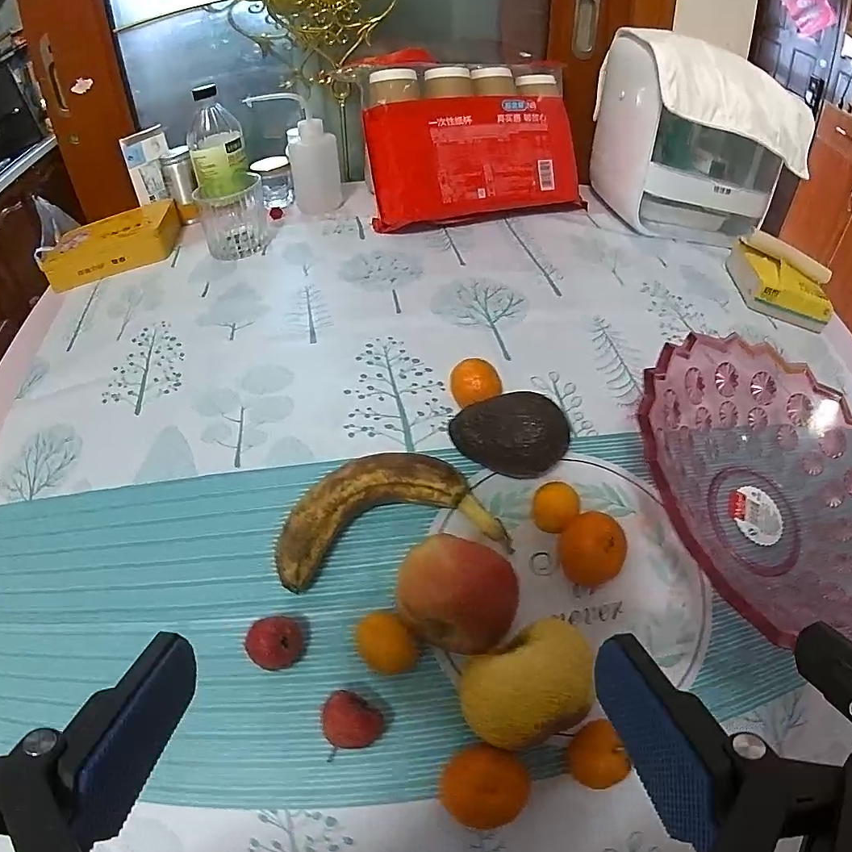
How far is the white appliance at (695, 136) from me, looking through this camera (centimetres)?
Answer: about 39.5 centimetres
20 centimetres of clearance, enough for the dark avocado?
Answer: yes
Could you tell me the width of the red apple at (457, 592) (centimetres)?
Answer: about 6.4 centimetres
What's the distance from my viewpoint to the yellow box at (134, 239) (centimetres)?
Answer: about 49.2 centimetres
